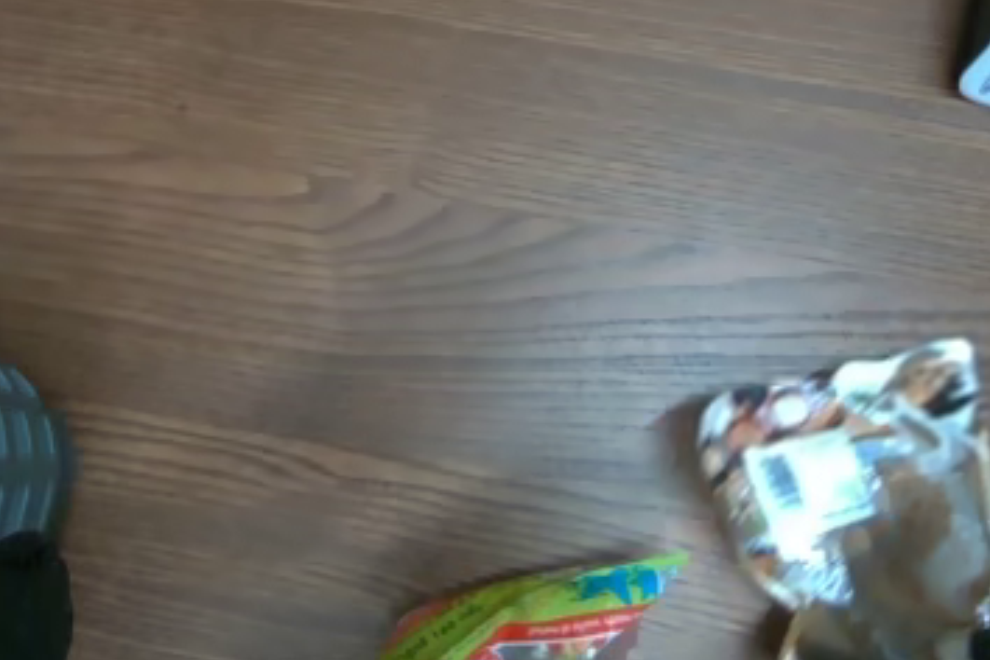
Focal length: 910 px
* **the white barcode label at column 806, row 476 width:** 4.8 cm
